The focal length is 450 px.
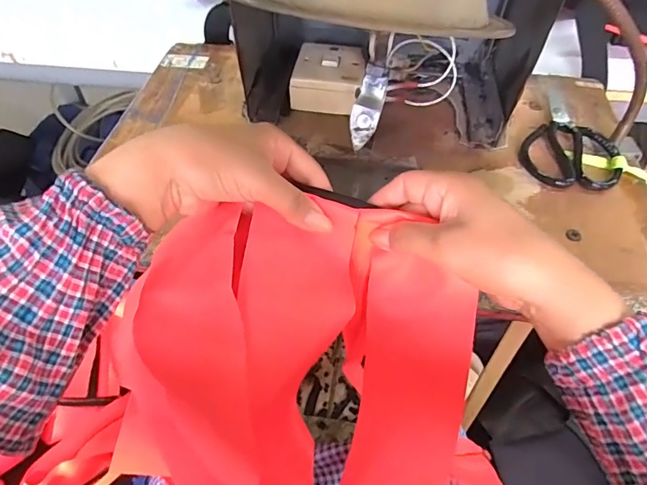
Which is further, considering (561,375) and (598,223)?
(598,223)

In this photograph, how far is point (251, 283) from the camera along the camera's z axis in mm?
297

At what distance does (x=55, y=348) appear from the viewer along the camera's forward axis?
0.808ft

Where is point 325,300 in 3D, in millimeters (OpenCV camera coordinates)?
(2, 40, 309)

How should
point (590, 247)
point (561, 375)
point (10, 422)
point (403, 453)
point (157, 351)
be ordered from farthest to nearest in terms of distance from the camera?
point (590, 247) → point (403, 453) → point (157, 351) → point (561, 375) → point (10, 422)

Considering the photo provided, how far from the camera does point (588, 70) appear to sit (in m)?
0.634

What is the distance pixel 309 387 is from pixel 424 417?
0.180 m

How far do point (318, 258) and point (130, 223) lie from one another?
0.121 m

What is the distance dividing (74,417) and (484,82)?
26.04 inches

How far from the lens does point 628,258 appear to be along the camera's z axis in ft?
1.385

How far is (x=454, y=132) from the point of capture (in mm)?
536

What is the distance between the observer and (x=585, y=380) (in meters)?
0.253

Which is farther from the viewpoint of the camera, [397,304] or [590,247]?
[590,247]

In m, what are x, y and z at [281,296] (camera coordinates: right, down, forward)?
(-0.028, 0.036, 0.301)

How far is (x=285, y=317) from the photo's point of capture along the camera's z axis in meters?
0.302

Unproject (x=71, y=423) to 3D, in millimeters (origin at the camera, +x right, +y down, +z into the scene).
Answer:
(-302, 217, 539)

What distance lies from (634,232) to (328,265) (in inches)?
13.01

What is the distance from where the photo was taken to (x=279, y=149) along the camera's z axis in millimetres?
309

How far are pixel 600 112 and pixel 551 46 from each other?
0.179 m

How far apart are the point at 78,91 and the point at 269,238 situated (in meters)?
1.374

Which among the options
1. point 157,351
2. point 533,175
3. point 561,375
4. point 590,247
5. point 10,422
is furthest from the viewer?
point 533,175

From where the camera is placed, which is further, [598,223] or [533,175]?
[533,175]

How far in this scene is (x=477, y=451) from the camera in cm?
39.1
